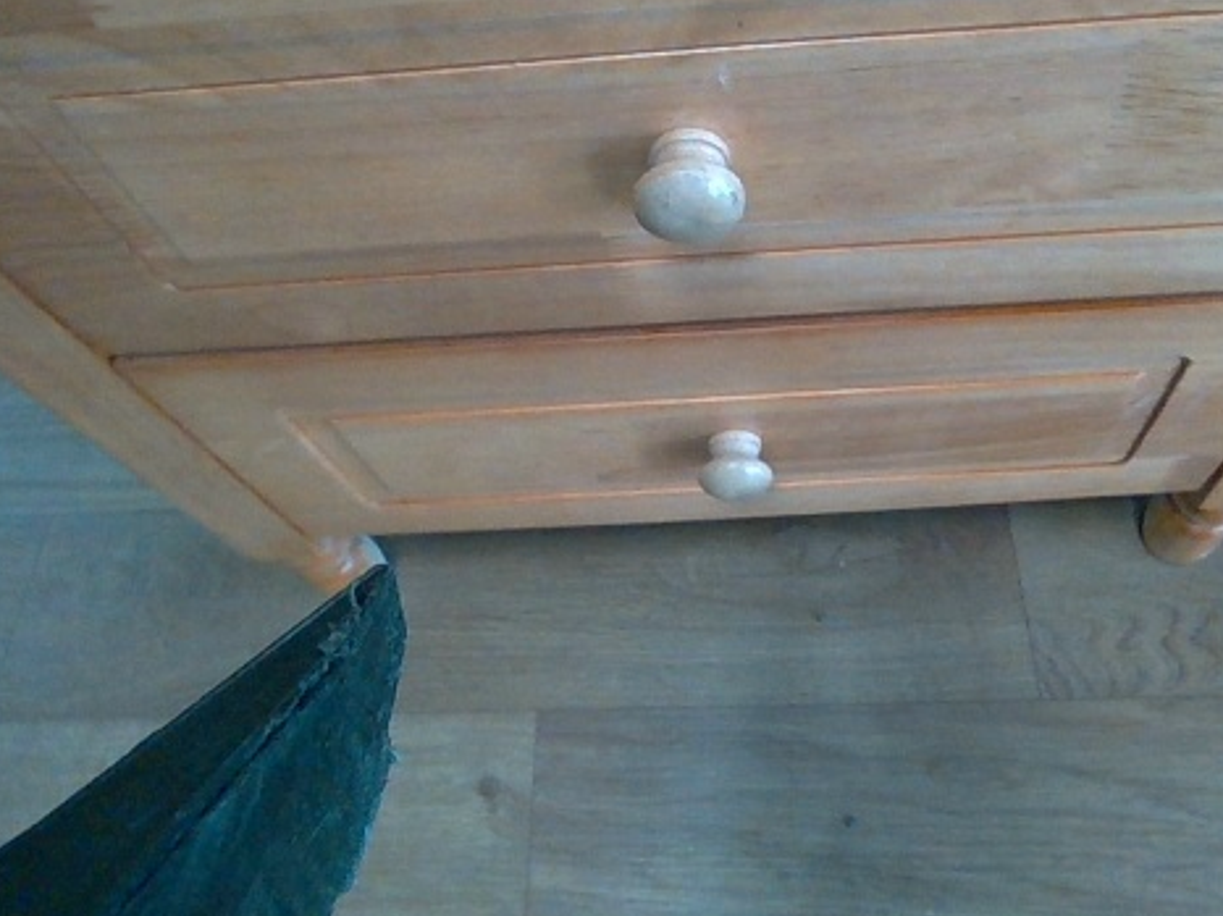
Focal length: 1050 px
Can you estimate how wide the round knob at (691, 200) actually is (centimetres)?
A grasp on the round knob at (691, 200) requires a jaw opening of about 2.2 centimetres.
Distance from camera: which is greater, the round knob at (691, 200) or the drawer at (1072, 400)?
Depth comparison of the round knob at (691, 200) and the drawer at (1072, 400): the farther is the drawer.
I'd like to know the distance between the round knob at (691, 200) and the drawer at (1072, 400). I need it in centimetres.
The estimated distance from the drawer at (1072, 400) to the round knob at (691, 200) is 17.7 centimetres.
